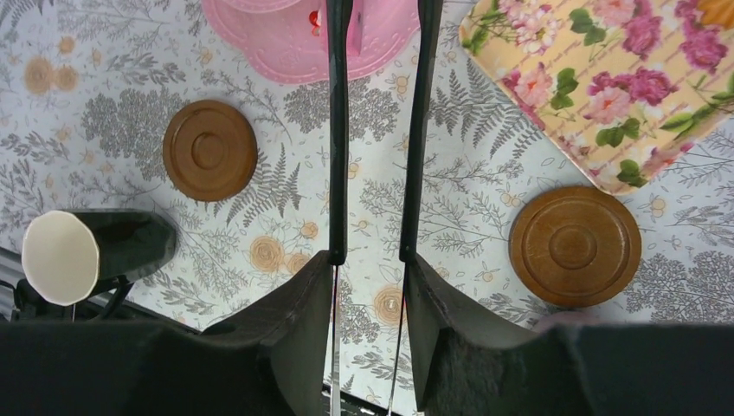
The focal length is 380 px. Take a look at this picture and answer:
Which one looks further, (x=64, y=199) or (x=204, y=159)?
(x=64, y=199)

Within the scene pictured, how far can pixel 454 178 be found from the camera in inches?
14.18

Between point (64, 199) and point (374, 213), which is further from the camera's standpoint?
point (64, 199)

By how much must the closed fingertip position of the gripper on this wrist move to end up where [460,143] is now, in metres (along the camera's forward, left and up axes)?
(0.208, -0.087, 0.084)

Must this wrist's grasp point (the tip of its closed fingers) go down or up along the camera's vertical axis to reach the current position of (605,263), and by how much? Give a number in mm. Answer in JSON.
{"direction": "down", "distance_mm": 27}

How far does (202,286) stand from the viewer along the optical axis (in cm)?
42.5

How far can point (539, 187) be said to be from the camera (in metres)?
0.345

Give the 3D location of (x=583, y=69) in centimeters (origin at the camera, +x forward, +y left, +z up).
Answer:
(32.7, -18.8, 12.6)

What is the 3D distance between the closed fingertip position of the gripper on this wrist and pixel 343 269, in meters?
0.245

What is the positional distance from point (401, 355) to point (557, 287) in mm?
166

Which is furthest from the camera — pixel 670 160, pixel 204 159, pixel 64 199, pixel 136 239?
pixel 64 199

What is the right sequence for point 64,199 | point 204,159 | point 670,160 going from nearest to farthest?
point 670,160 → point 204,159 → point 64,199

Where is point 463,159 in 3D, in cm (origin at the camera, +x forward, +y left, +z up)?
(35.7, -8.9, 5.1)

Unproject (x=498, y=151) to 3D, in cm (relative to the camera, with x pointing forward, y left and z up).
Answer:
(35.0, -12.0, 5.7)

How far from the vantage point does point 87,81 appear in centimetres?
43.9

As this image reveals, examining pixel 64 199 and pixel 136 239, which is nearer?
pixel 136 239

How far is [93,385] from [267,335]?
1.44 inches

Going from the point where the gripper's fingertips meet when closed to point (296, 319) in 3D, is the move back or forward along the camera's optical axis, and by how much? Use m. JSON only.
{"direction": "back", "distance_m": 0.070}

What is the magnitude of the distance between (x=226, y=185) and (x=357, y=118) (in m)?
0.158

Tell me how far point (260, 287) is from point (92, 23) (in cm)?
36.5

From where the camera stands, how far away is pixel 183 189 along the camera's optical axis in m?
0.410

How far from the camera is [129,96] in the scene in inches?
16.86

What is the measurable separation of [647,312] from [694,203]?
0.340 feet

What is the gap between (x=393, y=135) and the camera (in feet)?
1.212

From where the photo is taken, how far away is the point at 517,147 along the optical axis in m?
0.347

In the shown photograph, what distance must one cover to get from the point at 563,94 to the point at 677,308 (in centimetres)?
21.4

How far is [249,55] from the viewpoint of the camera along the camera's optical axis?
1.233 ft
